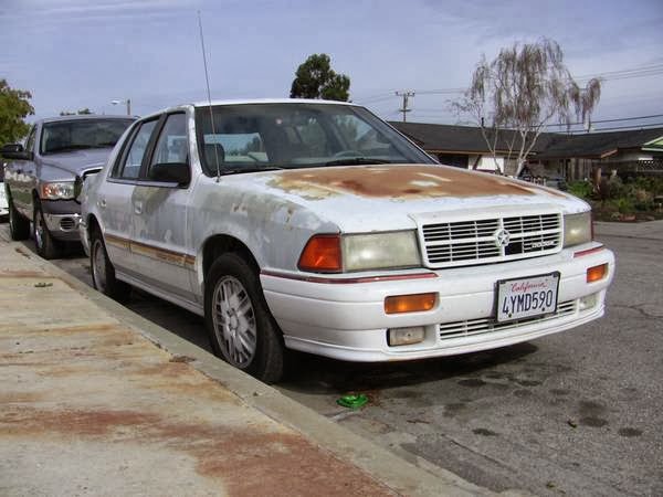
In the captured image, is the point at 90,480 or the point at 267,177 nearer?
the point at 90,480

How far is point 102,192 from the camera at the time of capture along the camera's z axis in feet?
19.6

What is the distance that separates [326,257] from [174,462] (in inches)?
47.2

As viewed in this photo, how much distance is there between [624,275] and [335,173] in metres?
4.64

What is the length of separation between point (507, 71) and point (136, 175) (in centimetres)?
3223

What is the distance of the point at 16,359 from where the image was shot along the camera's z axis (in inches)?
156

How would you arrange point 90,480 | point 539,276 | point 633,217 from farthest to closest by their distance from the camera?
point 633,217, point 539,276, point 90,480

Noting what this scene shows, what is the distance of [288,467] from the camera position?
2.55 metres

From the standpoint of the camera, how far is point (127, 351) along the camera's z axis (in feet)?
13.4

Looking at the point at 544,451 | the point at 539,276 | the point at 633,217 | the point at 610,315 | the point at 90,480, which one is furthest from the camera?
the point at 633,217

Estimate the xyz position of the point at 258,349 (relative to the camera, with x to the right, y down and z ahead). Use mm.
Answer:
(-382, 526, 3844)

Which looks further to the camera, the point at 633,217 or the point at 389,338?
the point at 633,217

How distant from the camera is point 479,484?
2.79m

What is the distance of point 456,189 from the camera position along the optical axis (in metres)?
3.88

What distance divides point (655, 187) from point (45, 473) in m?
21.7

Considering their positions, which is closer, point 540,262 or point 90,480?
point 90,480

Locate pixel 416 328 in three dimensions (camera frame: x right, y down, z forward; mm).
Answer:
(398, 377, 3479)

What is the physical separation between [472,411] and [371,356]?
1.94ft

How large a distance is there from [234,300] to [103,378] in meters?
0.80

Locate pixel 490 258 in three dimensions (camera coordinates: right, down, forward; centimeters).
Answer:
(78, 5, 363)

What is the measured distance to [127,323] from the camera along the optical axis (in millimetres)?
4781

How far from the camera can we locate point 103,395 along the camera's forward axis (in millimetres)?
3334

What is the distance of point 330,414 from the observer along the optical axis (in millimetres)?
3596
